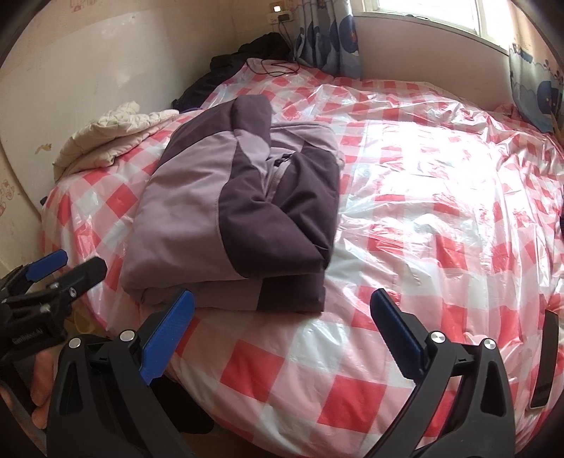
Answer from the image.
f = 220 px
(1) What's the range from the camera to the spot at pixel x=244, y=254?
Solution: 18.4 centimetres
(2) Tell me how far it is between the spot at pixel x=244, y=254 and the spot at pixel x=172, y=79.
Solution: 100.0 centimetres
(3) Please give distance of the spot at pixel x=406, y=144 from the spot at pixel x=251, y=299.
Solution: 53.4 centimetres
